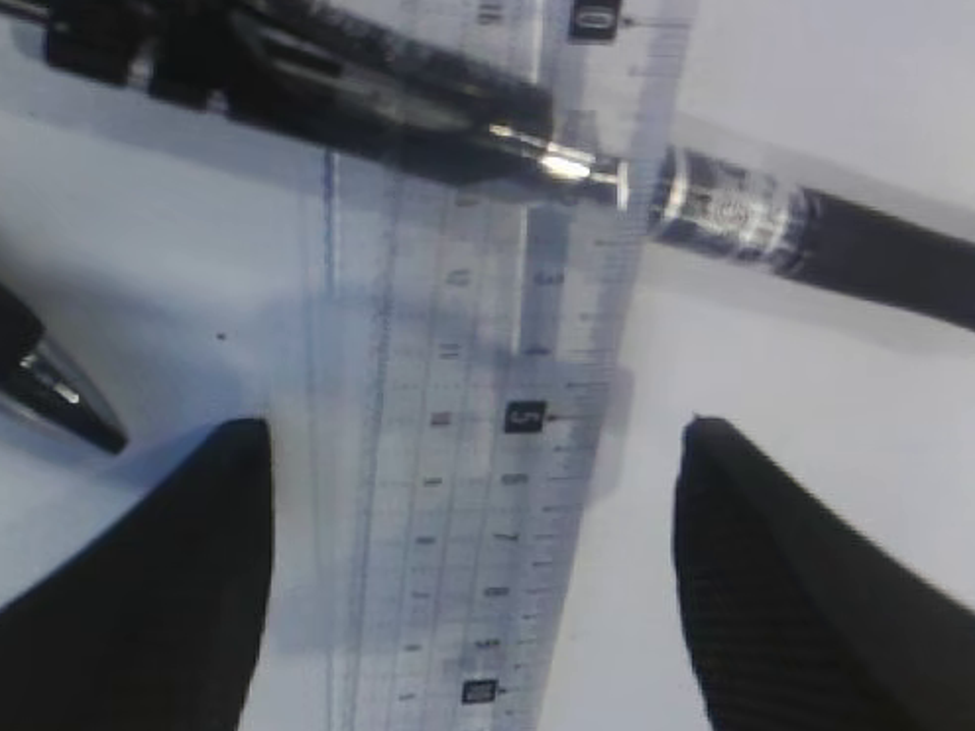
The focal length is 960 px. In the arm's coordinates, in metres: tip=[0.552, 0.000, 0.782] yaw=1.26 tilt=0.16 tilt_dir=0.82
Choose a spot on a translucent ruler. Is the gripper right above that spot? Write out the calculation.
Translucent ruler: at (476, 384)
Going straight down, the gripper lands at: (470, 460)
Error right in the picture: about 0.001 m
Error up in the picture: about 0.011 m
Picture right, in the arm's axes = (cos(yaw), sin(yaw)) = (cos(1.26), sin(1.26)) = (0.306, 0.952)
Picture up, in the arm's axes = (-sin(yaw), cos(yaw)) = (-0.952, 0.306)
Move = error right * picture right + error up * picture up = 0.001 * (0.306, 0.952) + 0.011 * (-0.952, 0.306) = (-0.010, 0.004) m
Goal = tip + move = (0.552, 0.000) + (-0.010, 0.004) = (0.542, 0.004) m
Length of the move = sqrt((-0.010)^2 + 0.004^2) = 0.011 m
Lined up (within 0.02 m)? 0.011 < 0.02, so yes
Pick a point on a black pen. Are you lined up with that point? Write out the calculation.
Black pen: at (417, 91)
Going straight down, the gripper lands at: (470, 460)
Error right in the picture: about -0.007 m
Error up in the picture: about 0.051 m
Picture right, in the arm's axes = (cos(yaw), sin(yaw)) = (cos(1.26), sin(1.26)) = (0.306, 0.952)
Picture up, in the arm's axes = (-sin(yaw), cos(yaw)) = (-0.952, 0.306)
Move = error right * picture right + error up * picture up = -0.007 * (0.306, 0.952) + 0.051 * (-0.952, 0.306) = (-0.051, 0.009) m
Goal = tip + move = (0.552, 0.000) + (-0.051, 0.009) = (0.501, 0.009) m
Length of the move = sqrt((-0.051)^2 + 0.009^2) = 0.052 m
Lined up (within 0.02 m)? 0.052 >= 0.02, so no
